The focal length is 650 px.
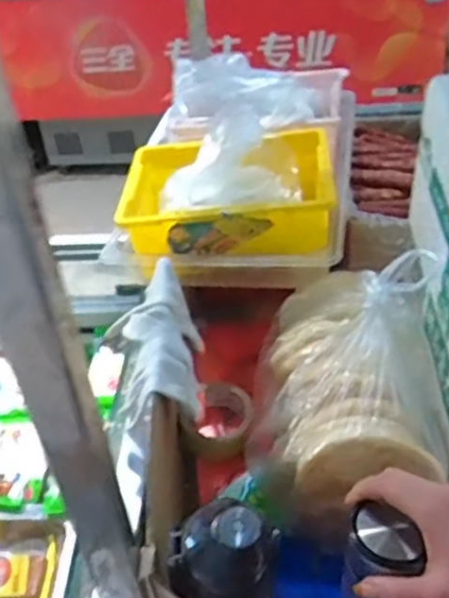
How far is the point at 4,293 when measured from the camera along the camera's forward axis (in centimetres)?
30.3

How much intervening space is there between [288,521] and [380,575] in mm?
225

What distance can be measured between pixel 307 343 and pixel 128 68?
2.285m

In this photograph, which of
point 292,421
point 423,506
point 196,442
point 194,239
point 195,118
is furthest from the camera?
point 195,118

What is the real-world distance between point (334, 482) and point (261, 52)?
228.6cm

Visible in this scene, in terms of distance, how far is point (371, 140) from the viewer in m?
1.221

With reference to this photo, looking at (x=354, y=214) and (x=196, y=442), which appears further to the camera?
(x=354, y=214)

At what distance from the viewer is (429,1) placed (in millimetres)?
2603

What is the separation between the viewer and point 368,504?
0.523 metres

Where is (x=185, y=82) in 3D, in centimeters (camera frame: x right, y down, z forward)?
(-6.5, -36.3, 107.4)

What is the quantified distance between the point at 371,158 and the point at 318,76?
0.558 feet

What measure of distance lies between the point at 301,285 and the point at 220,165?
18.9 centimetres

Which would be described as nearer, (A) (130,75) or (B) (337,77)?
(B) (337,77)

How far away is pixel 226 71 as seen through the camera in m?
1.064

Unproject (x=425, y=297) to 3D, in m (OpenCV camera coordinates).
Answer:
(0.238, -0.003, 0.782)

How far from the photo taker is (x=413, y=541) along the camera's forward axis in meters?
0.504

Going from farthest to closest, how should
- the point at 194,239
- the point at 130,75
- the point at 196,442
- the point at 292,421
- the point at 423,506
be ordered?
the point at 130,75, the point at 194,239, the point at 196,442, the point at 292,421, the point at 423,506

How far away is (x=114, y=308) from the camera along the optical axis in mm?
1245

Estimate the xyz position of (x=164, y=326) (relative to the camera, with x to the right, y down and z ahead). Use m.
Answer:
(-0.063, 0.029, 0.688)

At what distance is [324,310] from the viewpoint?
80.7 cm

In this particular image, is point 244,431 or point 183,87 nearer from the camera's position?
point 244,431

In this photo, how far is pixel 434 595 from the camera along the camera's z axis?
0.470 meters

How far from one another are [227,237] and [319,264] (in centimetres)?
13.1
